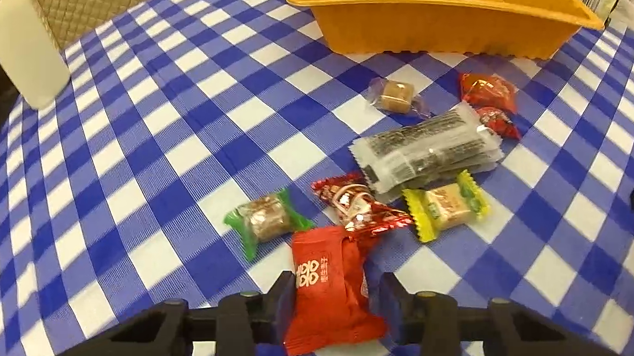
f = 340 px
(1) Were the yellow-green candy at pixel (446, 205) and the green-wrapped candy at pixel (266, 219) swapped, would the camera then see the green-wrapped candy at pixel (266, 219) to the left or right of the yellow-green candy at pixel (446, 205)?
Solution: right
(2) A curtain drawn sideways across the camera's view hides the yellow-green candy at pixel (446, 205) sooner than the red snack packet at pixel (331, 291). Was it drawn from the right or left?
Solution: right
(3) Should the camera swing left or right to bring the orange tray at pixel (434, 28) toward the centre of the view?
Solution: right
